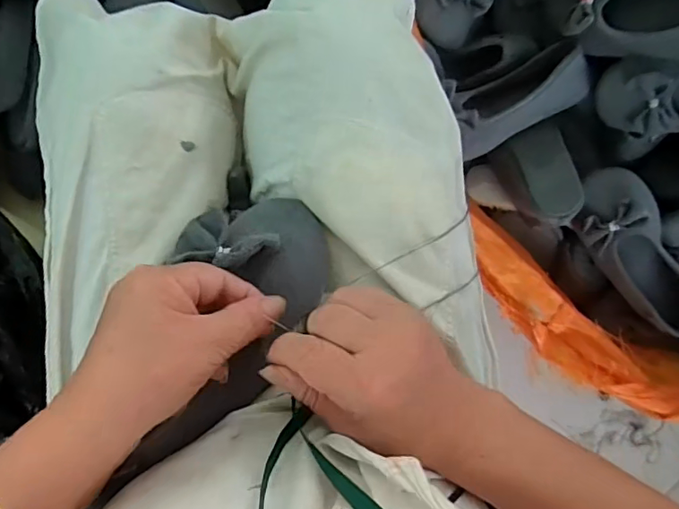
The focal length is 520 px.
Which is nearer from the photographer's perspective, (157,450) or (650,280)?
(157,450)

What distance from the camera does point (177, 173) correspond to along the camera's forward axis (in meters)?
0.38

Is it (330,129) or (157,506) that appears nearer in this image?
(157,506)

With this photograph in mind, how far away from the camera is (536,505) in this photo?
0.31 m

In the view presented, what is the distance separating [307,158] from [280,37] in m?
0.08

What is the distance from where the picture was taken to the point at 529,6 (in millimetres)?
702

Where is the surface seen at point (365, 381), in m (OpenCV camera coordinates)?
(0.013, 0.065, 0.262)

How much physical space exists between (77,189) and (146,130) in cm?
6.1

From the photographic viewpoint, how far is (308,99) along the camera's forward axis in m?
0.35

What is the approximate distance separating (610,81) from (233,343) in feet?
1.84

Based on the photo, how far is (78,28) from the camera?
38.4 centimetres

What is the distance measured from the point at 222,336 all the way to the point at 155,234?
128 millimetres

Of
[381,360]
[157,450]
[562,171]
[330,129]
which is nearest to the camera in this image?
[381,360]

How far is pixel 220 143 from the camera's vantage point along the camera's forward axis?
16.06 inches

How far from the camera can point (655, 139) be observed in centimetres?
66.5

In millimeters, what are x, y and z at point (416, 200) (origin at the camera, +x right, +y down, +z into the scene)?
(56, -38, 373)

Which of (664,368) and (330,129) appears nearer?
(330,129)

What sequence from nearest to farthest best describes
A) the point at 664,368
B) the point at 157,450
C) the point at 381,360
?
the point at 381,360 → the point at 157,450 → the point at 664,368

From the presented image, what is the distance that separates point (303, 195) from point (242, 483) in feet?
0.63

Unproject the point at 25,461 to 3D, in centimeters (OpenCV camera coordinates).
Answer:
(-13.9, 9.3, 23.6)

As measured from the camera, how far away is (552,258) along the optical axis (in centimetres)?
72.1

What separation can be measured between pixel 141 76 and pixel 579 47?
1.639 ft

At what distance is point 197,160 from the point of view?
385mm
